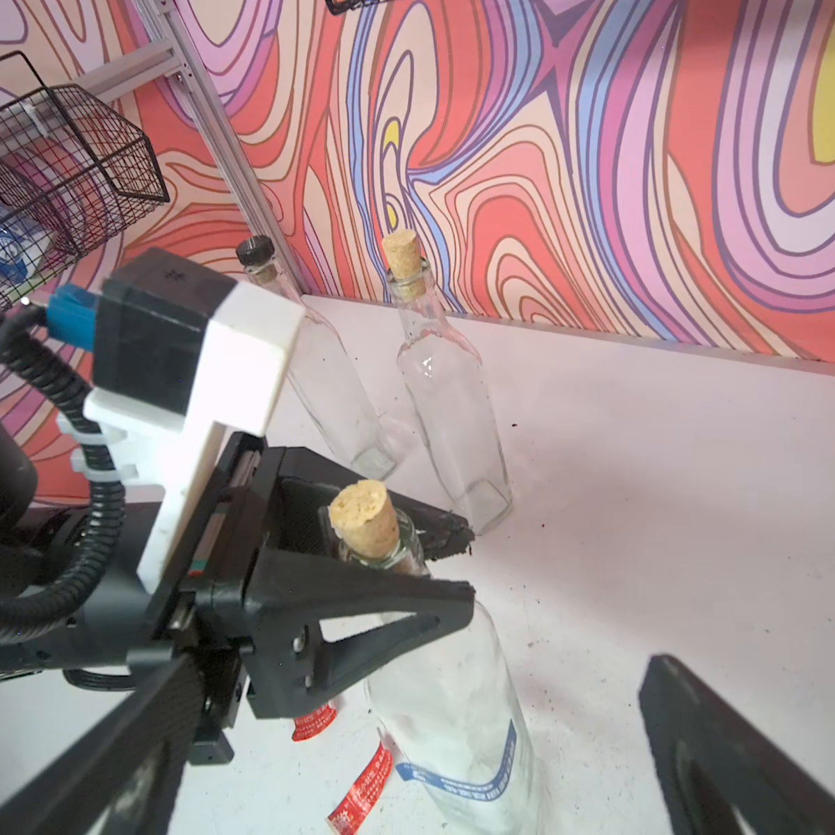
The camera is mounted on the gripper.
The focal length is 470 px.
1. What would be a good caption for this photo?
A black robotic gripper holds a clear glass bottle at a white table, with two more bottles standing behind it.
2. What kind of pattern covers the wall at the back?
It has swirling, wavy bands in colours such as red, pink, purple, blue and cream.
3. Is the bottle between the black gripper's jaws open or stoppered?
It is stoppered with a cork.
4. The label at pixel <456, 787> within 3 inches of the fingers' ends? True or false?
False.
